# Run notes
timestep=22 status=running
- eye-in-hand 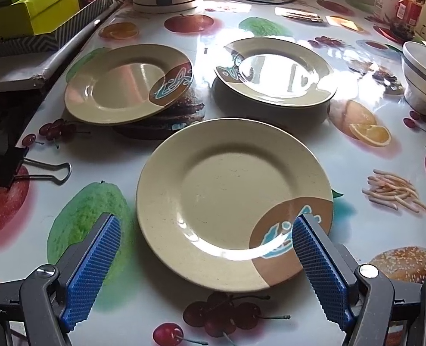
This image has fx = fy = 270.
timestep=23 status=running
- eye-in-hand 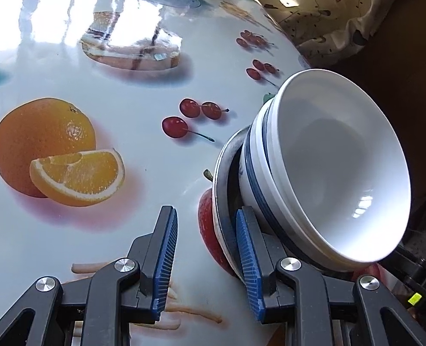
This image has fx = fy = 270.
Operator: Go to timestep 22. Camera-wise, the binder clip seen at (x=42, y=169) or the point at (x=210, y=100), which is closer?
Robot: the binder clip seen at (x=42, y=169)
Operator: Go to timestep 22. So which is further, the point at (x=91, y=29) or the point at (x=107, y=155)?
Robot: the point at (x=91, y=29)
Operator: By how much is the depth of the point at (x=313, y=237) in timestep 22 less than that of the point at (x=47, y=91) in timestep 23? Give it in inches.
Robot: 1.7 in
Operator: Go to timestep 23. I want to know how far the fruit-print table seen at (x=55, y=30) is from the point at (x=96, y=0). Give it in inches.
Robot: 2.7 in
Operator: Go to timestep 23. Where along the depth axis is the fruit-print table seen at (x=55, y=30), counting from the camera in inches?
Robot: 6.3 in
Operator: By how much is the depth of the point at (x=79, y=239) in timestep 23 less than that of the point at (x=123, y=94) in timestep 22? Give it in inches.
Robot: 5.6 in
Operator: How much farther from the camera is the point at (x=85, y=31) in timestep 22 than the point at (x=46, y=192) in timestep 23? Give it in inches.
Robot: 11.2 in
